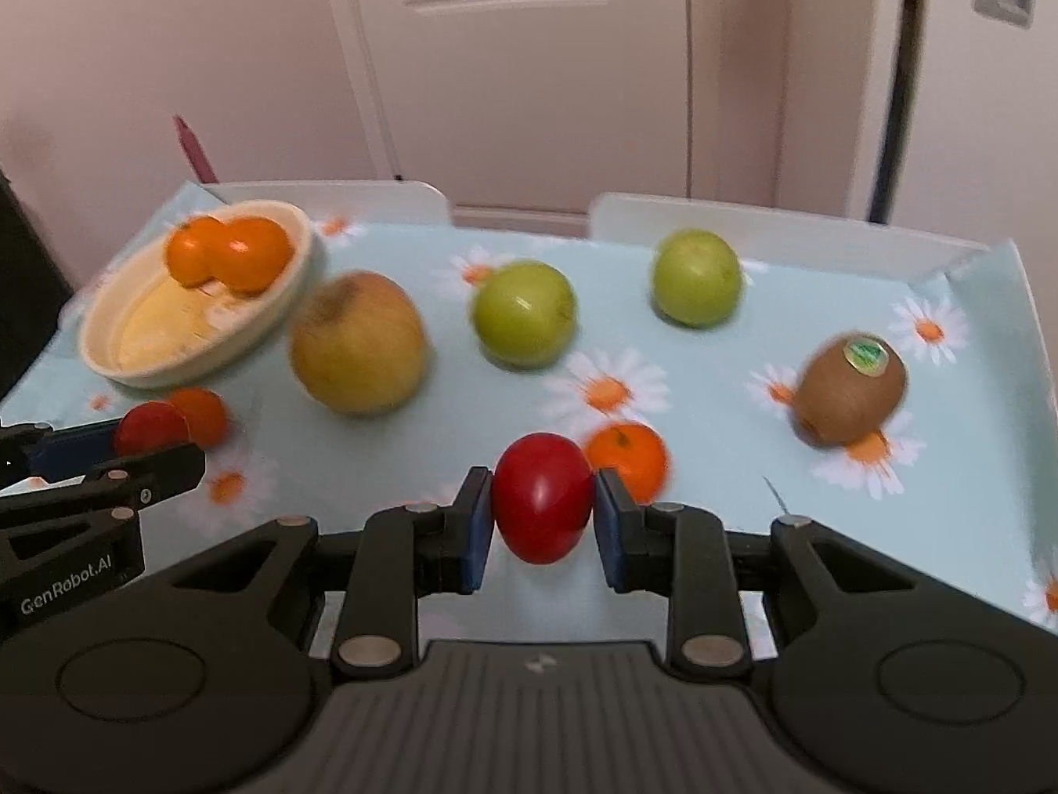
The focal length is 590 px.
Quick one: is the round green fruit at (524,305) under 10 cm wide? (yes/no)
Yes.

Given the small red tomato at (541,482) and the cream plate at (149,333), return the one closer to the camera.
small red tomato

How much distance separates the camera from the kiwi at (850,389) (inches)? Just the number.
9

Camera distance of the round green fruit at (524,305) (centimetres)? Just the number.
29

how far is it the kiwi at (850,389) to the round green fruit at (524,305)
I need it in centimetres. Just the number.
16

